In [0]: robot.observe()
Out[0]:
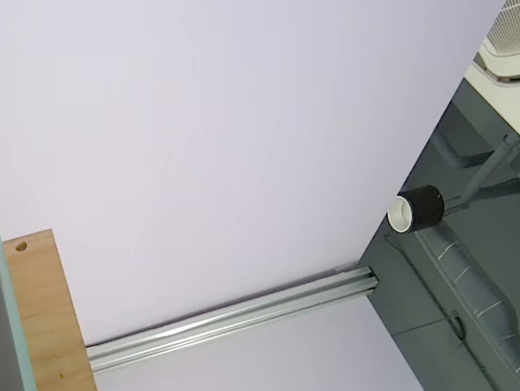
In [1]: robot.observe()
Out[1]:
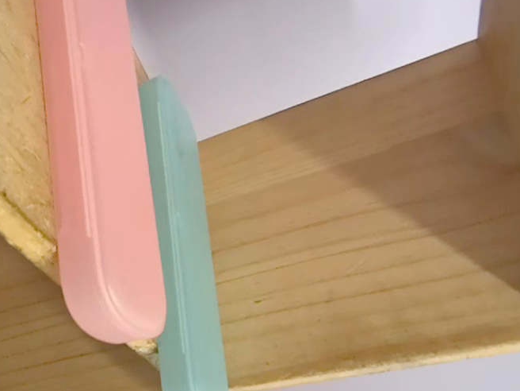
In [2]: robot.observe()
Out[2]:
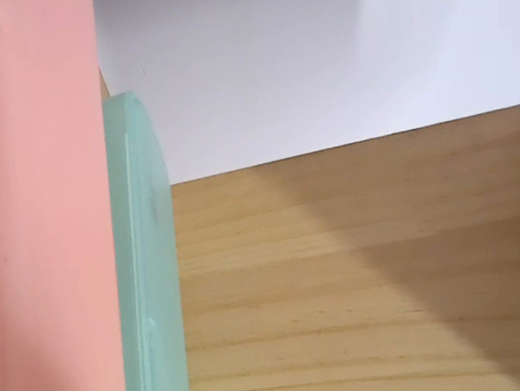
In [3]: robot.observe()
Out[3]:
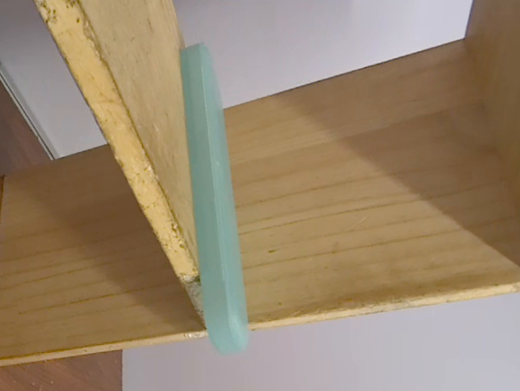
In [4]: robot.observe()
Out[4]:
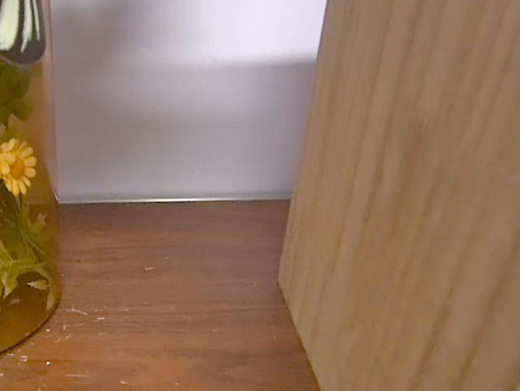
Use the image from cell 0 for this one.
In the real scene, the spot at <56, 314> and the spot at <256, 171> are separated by 36.1cm, point to point.
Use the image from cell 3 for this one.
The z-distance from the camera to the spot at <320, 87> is 52.1cm.
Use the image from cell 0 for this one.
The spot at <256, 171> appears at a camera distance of 63.0cm.
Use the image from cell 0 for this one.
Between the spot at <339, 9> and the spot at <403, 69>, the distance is 12.3cm.
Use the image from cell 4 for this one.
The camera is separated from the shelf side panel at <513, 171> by 17.1cm.
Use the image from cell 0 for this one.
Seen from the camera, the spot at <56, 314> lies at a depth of 29.5cm.
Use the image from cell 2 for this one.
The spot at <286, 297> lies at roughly 28.2cm from the camera.
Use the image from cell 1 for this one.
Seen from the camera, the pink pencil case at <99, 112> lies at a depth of 23.4cm.
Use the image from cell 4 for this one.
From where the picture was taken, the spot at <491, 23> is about 18.6cm away.
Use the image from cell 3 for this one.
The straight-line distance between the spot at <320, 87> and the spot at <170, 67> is 18.4cm.
